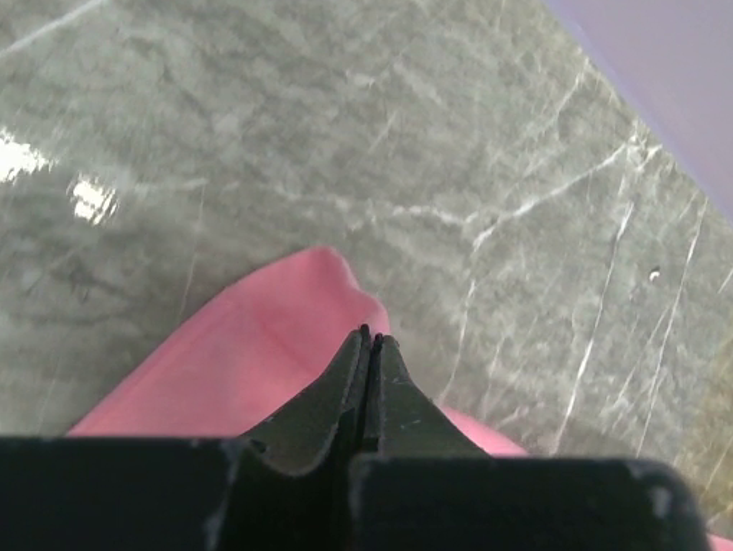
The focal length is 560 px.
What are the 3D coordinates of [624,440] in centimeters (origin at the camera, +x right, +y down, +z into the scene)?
(21.6, 13.9, 45.8)

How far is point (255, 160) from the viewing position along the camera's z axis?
0.28m

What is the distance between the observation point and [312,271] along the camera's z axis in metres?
0.30

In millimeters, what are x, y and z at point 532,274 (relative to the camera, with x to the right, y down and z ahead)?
(114, -1, 381)

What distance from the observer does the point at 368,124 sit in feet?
1.00

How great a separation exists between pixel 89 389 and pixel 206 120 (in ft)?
0.43

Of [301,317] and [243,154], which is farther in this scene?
[301,317]

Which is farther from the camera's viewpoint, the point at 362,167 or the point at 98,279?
the point at 362,167

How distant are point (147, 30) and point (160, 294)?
11.6 cm

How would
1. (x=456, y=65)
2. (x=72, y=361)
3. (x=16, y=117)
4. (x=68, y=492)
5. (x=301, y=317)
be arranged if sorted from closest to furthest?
(x=68, y=492) → (x=16, y=117) → (x=72, y=361) → (x=301, y=317) → (x=456, y=65)

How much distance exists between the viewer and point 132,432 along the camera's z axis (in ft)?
0.87

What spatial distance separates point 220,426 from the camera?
0.29 meters

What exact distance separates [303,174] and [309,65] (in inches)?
2.16

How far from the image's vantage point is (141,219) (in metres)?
0.26

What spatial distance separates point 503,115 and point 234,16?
0.17 meters

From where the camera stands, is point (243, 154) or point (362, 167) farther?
point (362, 167)

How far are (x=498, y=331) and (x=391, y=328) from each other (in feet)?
0.28

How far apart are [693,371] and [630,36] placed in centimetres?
31.0

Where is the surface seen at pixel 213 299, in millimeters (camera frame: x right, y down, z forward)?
(-74, 12, 276)

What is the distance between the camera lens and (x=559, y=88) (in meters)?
0.37

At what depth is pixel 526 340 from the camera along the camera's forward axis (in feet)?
1.27

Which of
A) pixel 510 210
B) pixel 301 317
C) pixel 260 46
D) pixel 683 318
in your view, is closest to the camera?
pixel 260 46

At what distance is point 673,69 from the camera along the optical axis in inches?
14.52
